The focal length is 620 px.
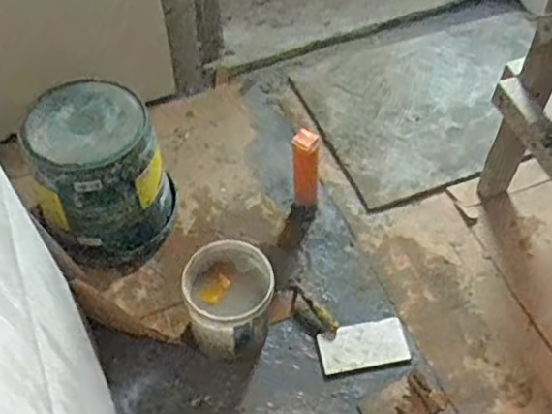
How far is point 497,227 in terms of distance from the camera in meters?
1.542

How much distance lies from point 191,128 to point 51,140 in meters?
0.516

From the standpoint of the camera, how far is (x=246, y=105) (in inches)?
72.66

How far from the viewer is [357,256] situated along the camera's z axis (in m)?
1.515

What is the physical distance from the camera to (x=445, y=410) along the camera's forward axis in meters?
1.276

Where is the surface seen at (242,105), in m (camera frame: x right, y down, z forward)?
(-0.099, -0.301, 1.845)

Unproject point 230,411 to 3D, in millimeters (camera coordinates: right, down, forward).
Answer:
(-95, 423, 1302)

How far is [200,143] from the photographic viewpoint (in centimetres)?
171.7

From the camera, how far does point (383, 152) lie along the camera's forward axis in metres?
1.658

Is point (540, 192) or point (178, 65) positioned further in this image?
point (178, 65)

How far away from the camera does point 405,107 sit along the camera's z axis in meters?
1.758

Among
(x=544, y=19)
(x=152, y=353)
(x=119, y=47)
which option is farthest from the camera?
(x=119, y=47)

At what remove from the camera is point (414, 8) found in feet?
7.110

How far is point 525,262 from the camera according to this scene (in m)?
1.492

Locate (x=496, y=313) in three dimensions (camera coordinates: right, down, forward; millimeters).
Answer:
(503, 243, 1412)

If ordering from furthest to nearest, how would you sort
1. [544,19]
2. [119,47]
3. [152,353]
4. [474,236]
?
[119,47] > [474,236] > [152,353] > [544,19]

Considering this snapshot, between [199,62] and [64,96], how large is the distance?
0.535 m

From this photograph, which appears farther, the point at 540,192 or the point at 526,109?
the point at 540,192

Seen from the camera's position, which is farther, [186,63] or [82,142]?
[186,63]

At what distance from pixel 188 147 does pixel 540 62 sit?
91.2 centimetres

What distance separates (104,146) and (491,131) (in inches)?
42.96

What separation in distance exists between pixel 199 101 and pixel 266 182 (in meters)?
0.355

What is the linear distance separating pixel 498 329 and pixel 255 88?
967 mm
